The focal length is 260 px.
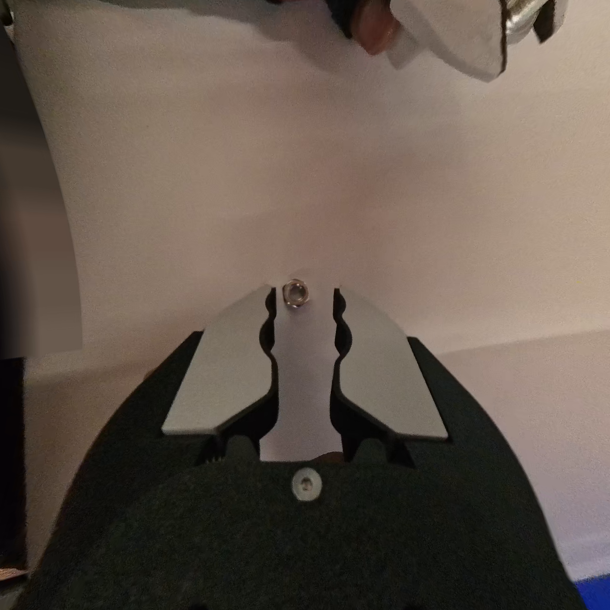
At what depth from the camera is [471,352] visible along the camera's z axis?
166 mm

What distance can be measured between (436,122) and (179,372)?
0.758 ft

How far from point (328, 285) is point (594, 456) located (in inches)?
7.84

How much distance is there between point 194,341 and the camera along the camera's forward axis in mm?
87

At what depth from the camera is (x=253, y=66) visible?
0.600ft

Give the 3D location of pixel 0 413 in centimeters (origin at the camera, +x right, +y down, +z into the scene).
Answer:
(-16.8, 6.0, 14.2)

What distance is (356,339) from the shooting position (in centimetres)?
8.9

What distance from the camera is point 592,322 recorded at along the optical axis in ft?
0.569

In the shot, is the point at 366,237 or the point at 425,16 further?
the point at 366,237

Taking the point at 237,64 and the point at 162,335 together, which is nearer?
the point at 162,335

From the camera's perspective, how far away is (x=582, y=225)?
0.599ft

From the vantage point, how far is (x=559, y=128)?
192 mm

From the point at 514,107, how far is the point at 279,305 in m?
0.230

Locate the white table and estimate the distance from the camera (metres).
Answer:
(297, 165), 0.176 metres

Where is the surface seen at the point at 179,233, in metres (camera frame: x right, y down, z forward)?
(-0.080, -0.046, 0.165)

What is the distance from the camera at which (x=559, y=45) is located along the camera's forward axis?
0.201 meters

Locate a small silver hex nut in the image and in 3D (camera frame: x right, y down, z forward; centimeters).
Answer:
(295, 294), at (-0.6, -0.7, 16.4)

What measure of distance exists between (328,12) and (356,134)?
0.102 metres

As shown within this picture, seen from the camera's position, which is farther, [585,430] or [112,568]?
[585,430]
